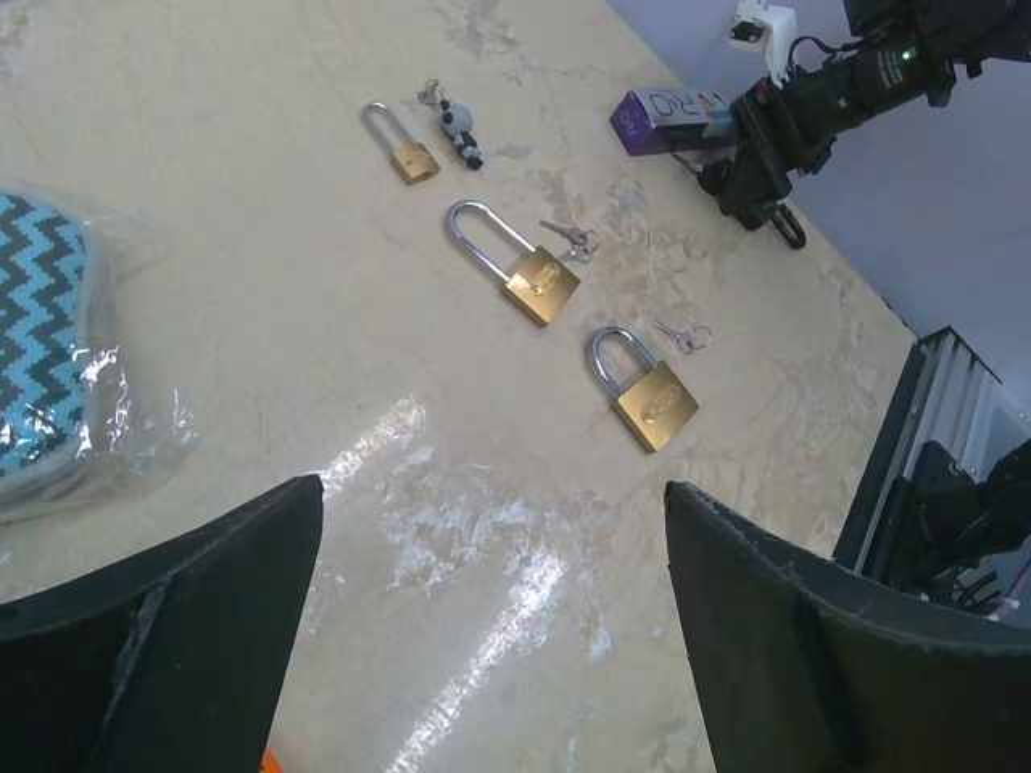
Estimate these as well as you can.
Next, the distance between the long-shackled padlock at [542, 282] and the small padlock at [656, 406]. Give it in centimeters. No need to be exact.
roughly 13 centimeters
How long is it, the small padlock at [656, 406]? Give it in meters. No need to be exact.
roughly 0.10 meters
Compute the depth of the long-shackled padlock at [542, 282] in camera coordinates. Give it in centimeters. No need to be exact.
roughly 49 centimeters
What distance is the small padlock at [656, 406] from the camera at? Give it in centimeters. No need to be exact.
roughly 49 centimeters
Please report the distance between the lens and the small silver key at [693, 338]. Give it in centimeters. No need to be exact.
roughly 56 centimeters
